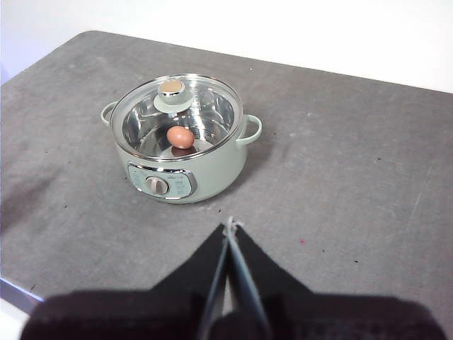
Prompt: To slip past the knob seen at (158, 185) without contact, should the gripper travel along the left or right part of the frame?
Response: Right.

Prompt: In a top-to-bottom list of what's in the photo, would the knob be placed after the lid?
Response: Yes.

